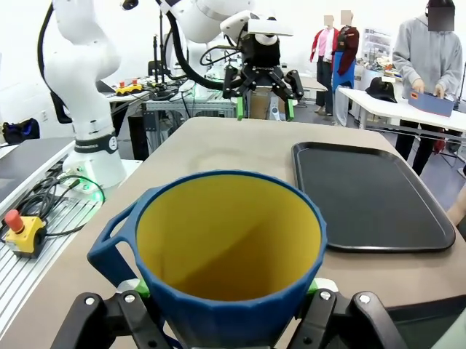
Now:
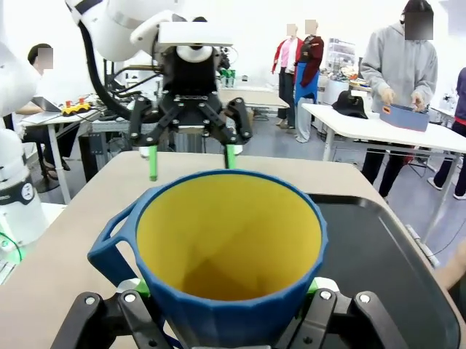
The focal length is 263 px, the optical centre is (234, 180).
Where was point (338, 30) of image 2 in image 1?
[370, 20]
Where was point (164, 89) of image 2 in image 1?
[245, 62]
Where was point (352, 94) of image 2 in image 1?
[383, 80]
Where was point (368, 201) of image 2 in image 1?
[389, 153]
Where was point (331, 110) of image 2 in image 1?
[365, 94]
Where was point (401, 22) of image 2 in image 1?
[426, 14]
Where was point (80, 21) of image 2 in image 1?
[169, 11]
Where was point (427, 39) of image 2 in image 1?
[451, 30]
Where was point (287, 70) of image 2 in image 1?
[324, 59]
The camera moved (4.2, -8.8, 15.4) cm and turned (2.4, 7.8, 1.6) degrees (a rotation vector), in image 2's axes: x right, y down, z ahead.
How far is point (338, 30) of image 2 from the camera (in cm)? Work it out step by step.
In image 1: (370, 20)
Lens distortion: too large to triangulate
Depth ≈ 372.8 cm
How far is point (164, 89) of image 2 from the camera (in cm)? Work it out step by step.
In image 1: (245, 62)
Lens distortion: too large to triangulate
Depth ≈ 30.8 cm
